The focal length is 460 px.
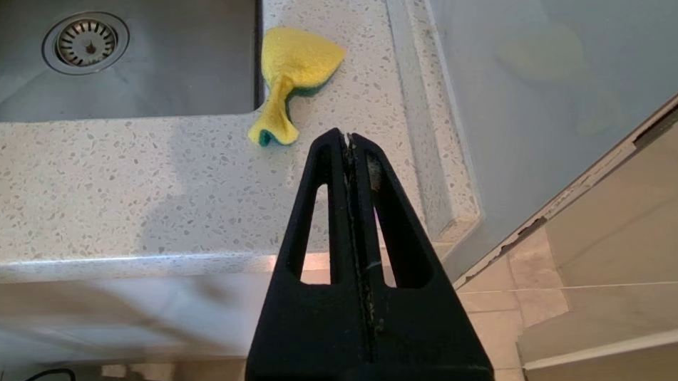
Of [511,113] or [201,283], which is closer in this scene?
[511,113]

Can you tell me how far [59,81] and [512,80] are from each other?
56.6cm

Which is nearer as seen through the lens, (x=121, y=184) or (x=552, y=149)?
(x=552, y=149)

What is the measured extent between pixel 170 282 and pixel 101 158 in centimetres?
8.8

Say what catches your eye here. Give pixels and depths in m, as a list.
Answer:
- sponge [289, 77]: 0.282 m

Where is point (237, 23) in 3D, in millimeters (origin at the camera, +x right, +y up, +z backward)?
(-142, 232, -615)

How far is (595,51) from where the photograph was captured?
0.155m

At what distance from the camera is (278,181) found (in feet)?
0.877

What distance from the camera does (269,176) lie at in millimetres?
268

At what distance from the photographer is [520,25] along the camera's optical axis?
19.2cm

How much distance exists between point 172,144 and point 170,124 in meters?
0.014

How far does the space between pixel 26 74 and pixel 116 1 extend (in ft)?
0.524

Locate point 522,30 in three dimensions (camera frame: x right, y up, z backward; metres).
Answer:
(0.075, 0.066, -0.192)

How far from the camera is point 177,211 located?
0.825 feet

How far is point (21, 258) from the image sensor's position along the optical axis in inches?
9.09

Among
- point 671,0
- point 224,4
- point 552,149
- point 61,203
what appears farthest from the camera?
point 224,4

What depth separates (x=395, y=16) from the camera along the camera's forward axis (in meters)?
0.312

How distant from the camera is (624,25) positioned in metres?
0.143
